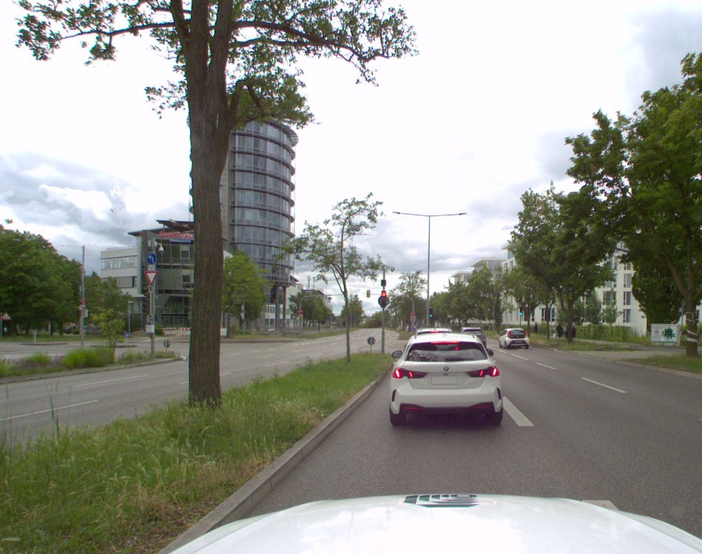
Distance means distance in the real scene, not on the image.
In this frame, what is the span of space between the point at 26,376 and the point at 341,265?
11.2 metres

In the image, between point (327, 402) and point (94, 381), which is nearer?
point (327, 402)

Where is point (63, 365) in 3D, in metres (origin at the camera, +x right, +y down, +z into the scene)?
(-10.44, 3.40, 18.69)

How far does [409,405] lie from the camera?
6.38 meters

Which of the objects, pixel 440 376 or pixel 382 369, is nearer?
pixel 440 376

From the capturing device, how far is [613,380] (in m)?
11.2

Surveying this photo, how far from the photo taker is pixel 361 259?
51.6 feet

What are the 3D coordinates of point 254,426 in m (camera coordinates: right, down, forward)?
(-1.18, 1.90, 5.82)

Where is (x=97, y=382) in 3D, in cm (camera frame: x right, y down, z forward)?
(-772, 337, 1543)

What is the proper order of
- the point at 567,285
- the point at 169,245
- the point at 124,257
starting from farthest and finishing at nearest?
1. the point at 124,257
2. the point at 169,245
3. the point at 567,285

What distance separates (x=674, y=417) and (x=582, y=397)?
2322mm

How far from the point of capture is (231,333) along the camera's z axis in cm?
5983

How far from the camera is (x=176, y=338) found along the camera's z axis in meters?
56.3

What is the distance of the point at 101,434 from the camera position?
17.8 ft

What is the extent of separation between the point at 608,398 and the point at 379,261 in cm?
959

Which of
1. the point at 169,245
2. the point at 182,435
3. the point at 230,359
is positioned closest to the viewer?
the point at 182,435

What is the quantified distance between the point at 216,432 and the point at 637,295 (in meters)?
32.9

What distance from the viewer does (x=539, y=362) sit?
17.4 meters

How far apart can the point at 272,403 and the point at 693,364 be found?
12.7 meters

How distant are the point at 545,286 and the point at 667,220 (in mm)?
17544

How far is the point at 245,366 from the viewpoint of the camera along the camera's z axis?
20426 mm

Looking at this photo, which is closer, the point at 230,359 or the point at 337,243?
the point at 337,243

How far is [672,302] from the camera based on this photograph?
27.4 meters
